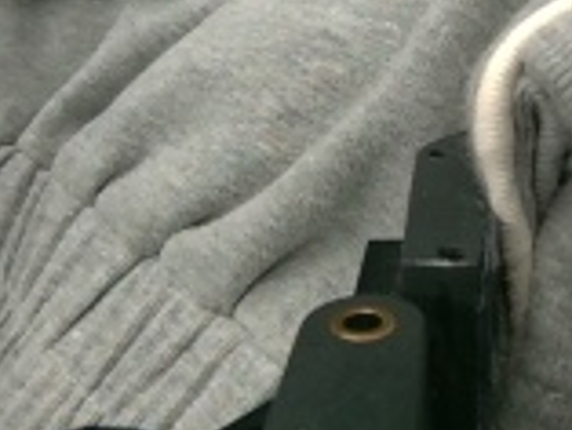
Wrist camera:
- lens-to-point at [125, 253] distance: 16.7 centimeters.
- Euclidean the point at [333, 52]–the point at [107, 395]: 6.7 centimeters.
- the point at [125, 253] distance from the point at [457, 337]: 10.4 centimeters.
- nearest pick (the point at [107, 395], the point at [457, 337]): The point at [457, 337].
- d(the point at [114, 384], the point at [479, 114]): 8.5 centimeters.
